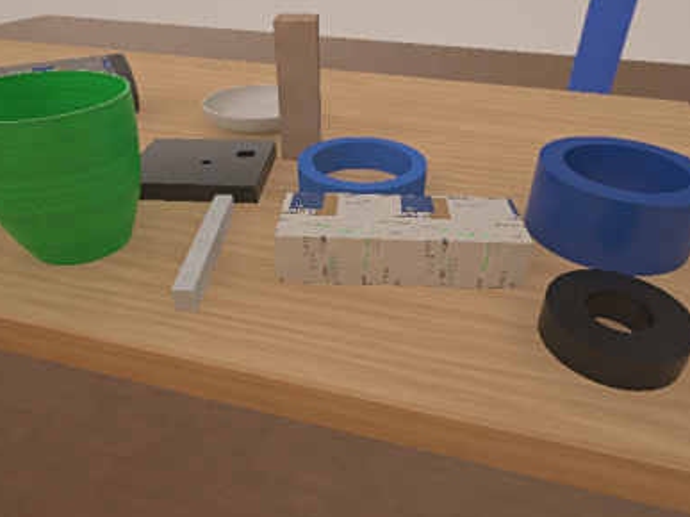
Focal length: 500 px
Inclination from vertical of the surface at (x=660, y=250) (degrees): 0
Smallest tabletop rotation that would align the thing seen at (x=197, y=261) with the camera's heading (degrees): 0
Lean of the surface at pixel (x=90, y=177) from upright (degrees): 7
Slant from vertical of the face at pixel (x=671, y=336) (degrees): 90
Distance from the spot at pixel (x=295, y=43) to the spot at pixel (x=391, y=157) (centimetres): 11
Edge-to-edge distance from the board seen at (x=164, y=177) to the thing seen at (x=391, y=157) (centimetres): 3
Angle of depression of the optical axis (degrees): 34
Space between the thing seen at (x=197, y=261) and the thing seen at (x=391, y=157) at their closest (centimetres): 5
